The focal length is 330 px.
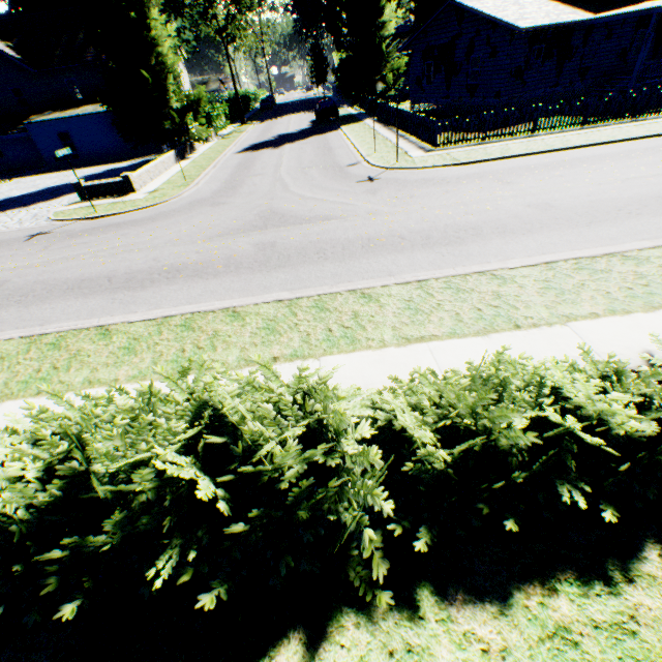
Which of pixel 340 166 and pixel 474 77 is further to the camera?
pixel 474 77

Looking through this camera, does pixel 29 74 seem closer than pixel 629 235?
No

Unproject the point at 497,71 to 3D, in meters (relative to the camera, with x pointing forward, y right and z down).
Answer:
(21.45, 10.76, -16.79)

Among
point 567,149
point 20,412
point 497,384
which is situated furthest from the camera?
point 567,149

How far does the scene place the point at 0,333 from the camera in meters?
7.49

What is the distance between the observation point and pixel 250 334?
6.12 m

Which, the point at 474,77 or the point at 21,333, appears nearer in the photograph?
the point at 21,333

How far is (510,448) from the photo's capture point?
3203 mm

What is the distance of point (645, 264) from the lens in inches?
251

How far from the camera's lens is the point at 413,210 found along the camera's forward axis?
10422 millimetres

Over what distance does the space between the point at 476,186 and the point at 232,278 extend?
29.6 feet

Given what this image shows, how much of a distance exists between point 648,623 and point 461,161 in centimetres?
1511

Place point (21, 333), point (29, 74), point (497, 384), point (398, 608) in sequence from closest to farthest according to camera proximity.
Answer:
point (398, 608), point (497, 384), point (21, 333), point (29, 74)

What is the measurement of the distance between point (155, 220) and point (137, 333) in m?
8.16

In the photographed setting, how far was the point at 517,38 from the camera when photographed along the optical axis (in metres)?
20.3

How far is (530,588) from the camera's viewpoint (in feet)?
9.46

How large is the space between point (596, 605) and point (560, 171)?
13.4 m

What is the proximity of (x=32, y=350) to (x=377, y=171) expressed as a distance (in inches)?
540

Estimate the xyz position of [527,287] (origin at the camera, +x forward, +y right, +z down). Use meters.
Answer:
(6.26, 3.71, -0.83)

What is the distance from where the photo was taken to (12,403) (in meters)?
5.41

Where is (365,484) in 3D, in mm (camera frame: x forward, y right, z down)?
(2773, 290, 1287)

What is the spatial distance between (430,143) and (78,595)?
2010cm

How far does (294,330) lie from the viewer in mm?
6062
